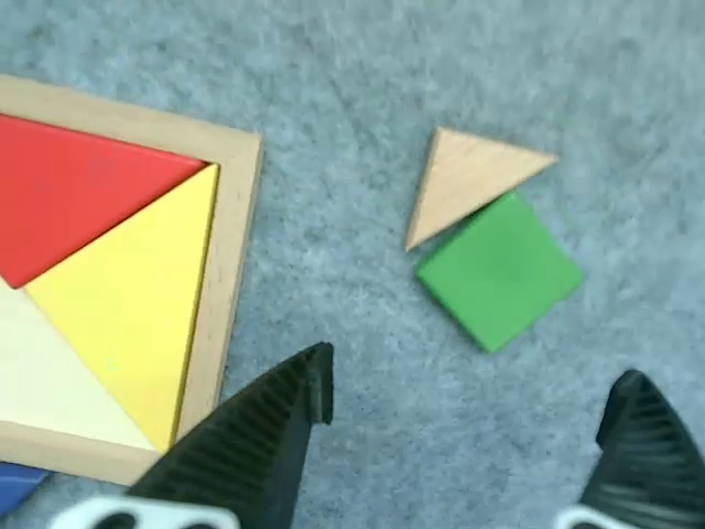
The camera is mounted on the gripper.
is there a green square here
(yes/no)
Yes.
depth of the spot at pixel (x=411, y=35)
About 134mm.
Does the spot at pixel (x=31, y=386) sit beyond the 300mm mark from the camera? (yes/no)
No.
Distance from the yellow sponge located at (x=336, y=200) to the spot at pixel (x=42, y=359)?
I can't tell, because I don't see any yellow sponge.
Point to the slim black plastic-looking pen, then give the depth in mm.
I can't find the slim black plastic-looking pen in this picture.
